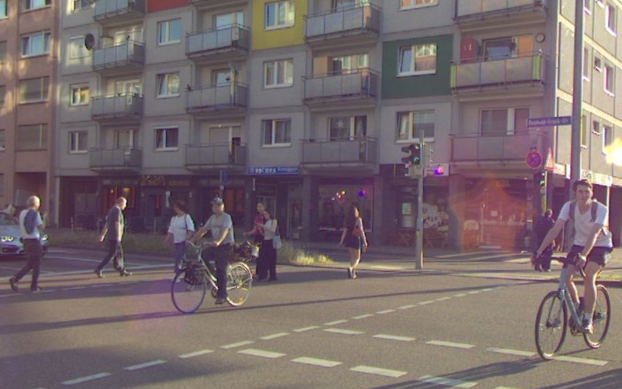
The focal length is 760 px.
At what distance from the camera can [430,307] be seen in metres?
11.5

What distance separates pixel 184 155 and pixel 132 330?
103 feet

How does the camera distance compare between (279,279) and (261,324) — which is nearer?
(261,324)

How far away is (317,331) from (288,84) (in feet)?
92.5

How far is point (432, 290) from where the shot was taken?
1383cm

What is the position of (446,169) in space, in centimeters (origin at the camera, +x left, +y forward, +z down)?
(-563, 3182, -99)

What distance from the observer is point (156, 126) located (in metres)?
41.5

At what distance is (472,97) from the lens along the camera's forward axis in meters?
31.6

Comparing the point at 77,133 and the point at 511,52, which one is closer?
the point at 511,52

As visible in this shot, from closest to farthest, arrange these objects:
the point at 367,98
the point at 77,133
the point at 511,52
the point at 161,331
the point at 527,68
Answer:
the point at 161,331 < the point at 527,68 < the point at 511,52 < the point at 367,98 < the point at 77,133

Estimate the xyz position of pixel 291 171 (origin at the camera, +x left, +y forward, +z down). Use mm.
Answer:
(970, 36845, -1074)

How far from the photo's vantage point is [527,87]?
30.0 meters

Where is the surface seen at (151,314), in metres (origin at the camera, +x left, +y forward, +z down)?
(2.23, 10.39, 1.62)

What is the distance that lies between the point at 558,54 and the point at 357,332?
2325cm

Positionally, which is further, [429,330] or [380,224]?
[380,224]

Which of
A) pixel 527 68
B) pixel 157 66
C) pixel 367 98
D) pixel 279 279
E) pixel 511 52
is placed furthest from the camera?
pixel 157 66

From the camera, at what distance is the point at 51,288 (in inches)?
540

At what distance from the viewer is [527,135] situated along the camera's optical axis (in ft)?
95.2

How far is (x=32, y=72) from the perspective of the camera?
47.2 metres

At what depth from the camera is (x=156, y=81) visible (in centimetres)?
4153

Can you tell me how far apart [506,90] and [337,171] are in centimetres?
918

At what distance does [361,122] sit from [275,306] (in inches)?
959

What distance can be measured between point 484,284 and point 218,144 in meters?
24.1
